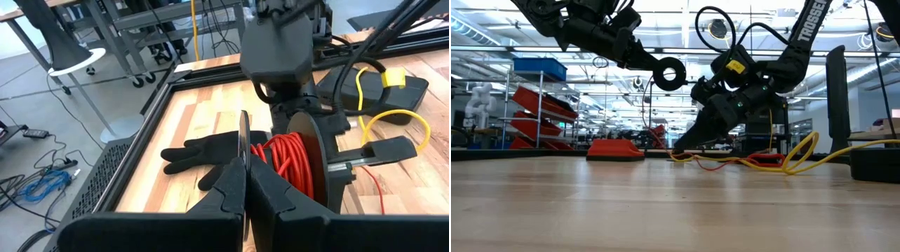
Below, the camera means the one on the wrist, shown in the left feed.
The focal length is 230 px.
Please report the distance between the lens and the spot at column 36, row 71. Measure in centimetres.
375 centimetres
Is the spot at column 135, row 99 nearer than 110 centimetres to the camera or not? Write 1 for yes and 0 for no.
0
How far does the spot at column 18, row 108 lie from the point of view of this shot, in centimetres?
290 centimetres
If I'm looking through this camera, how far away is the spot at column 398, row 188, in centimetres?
29 centimetres
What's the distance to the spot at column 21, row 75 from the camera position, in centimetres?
372 centimetres
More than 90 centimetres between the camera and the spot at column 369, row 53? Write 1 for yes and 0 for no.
0
